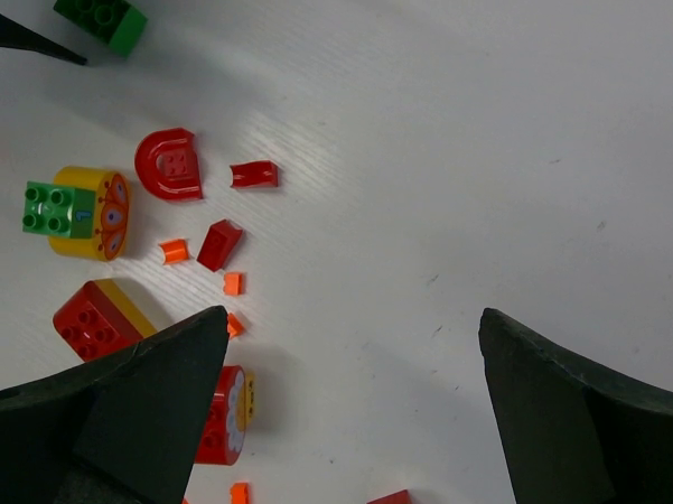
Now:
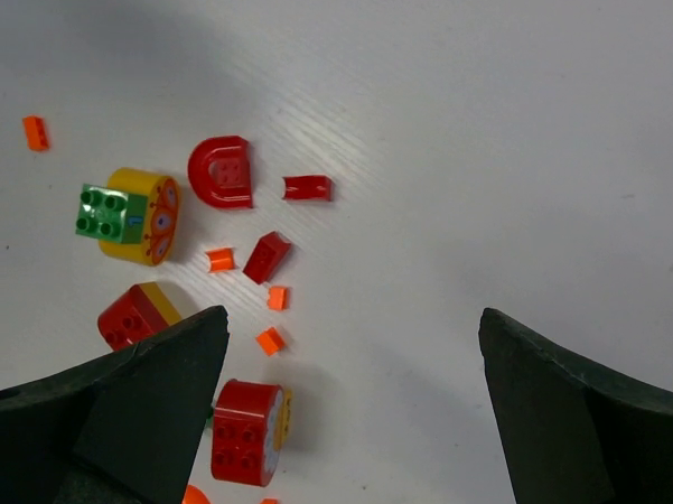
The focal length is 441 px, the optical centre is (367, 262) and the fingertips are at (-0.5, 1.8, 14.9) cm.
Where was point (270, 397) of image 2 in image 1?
[230, 377]
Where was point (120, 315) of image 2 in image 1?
[76, 310]
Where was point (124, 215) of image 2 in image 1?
[71, 210]
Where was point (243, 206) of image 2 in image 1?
[193, 197]
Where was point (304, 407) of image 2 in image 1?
[267, 388]
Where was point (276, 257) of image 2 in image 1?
[228, 243]
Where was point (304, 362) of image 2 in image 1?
[264, 344]
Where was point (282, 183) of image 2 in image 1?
[229, 171]
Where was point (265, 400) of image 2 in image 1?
[225, 380]
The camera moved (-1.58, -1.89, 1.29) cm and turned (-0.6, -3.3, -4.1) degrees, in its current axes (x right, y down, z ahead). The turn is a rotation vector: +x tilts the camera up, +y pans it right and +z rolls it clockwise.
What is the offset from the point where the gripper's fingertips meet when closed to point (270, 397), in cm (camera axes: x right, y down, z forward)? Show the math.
In image 1: (230, 377)
Lens distortion: small
Corrected for the turn = (230, 377) rotated by (0.6, 3.3, 4.1) degrees = (250, 361)
Shift in y = 361 − 397 = -36 px
Pixels from centre = 361 − 262 = 99 px
Depth = (focal length × move down − pixels from centre × move ahead) / shift = (441 × (-1.89) − 99 × 1.29) / (-36) = (-833.49 − 127.71) / (-36) = -961.2 / (-36) = 26.7 cm
Right of the camera = (x − centre x) × depth / focal length = (270 − 367) × 26.7 / 441 = -5.9 cm
Down from the camera = (y − centre y) × depth / focal length = (397 − 262) × 26.7 / 441 = 8.2 cm
From the fingertips = (right, down, depth) − fingertips = (-5.9, 8.2, 26.7) − (-0.5, 1.8, 14.9) = (-5.4, 6.4, 11.8) cm
Between the fingers? no
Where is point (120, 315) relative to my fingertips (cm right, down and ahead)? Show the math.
In image 1: (76, 310)
Lens distortion: small
Corrected for the turn = (76, 310) rotated by (0.6, 3.3, 4.1) degrees = (109, 284)
Shift in y = 284 − 315 = -31 px
Pixels from centre = 284 − 262 = 22 px
Depth = (focal length × move down − pixels from centre × move ahead) / shift = (441 × (-1.89) − 22 × 1.29) / (-31) = (-833.49 − 28.38) / (-31) = -861.87 / (-31) = 27.8 cm
Right of the camera = (x − centre x) × depth / focal length = (120 − 367) × 27.8 / 441 = -15.6 cm
Down from the camera = (y − centre y) × depth / focal length = (315 − 262) × 27.8 / 441 = 3.3 cm
From the fingertips = (right, down, depth) − fingertips = (-15.6, 3.3, 27.8) − (-0.5, 1.8, 14.9) = (-15.1, 1.5, 12.9) cm
Between the fingers? no
